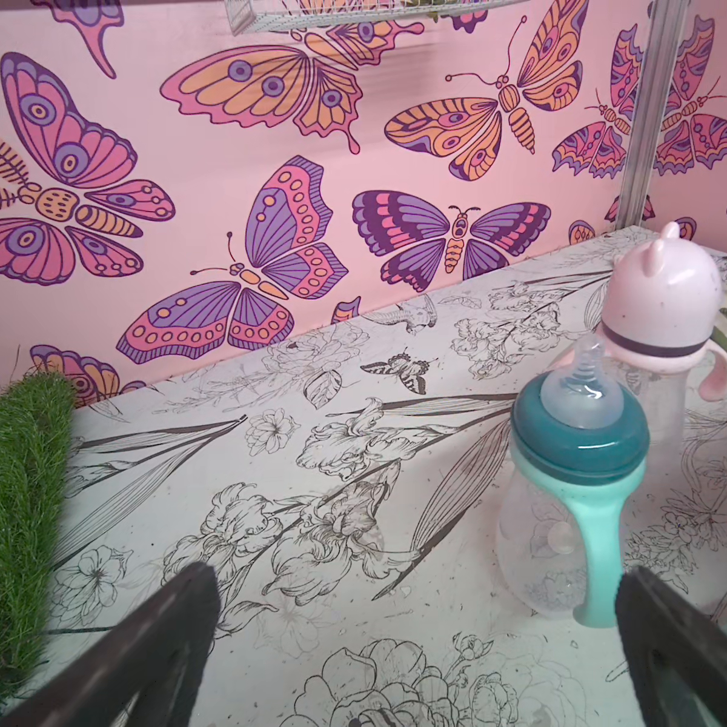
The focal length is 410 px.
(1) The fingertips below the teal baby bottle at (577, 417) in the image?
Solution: Yes.
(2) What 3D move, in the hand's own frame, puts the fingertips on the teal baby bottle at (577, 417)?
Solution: 7.7 centimetres to the right; 2.6 centimetres down; 10.1 centimetres forward.
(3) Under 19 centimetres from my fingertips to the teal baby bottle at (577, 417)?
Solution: Yes.
